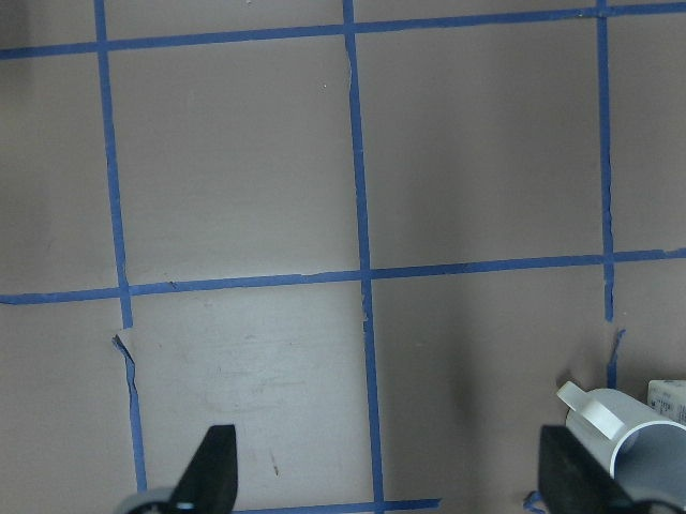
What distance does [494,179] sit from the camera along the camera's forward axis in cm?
48.6

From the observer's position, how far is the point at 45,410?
0.504 metres

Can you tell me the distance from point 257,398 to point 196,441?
77 millimetres

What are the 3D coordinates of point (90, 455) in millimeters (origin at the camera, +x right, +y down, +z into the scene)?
(-264, 205, 507)

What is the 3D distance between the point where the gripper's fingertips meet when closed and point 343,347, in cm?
34.0

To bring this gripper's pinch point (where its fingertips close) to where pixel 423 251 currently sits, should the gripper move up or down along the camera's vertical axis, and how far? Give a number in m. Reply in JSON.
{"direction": "up", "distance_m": 0.063}

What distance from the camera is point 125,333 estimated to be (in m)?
0.498

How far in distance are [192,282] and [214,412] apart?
13.5 centimetres

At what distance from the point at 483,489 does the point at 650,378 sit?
20.3cm

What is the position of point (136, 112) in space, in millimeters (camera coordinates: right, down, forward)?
(-206, -140, 483)

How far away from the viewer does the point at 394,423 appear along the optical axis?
19.82 inches

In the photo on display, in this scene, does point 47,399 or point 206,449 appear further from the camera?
point 47,399

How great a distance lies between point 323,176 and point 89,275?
25.3cm

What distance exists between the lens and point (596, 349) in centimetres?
49.8

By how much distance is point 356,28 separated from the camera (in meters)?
0.478

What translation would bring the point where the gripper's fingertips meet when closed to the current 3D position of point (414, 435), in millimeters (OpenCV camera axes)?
(56, 124, 344)

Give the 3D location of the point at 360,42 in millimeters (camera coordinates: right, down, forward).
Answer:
(12, -207, 478)

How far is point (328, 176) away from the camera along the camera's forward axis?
0.487 m

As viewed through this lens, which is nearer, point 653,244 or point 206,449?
point 206,449

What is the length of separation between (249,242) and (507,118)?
0.920 feet

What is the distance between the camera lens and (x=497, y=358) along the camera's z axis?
1.636 feet

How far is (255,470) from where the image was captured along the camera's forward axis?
507 millimetres

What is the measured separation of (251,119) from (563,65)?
0.306 meters

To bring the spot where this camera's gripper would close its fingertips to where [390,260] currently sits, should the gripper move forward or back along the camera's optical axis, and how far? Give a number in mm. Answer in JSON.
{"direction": "forward", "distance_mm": 332}
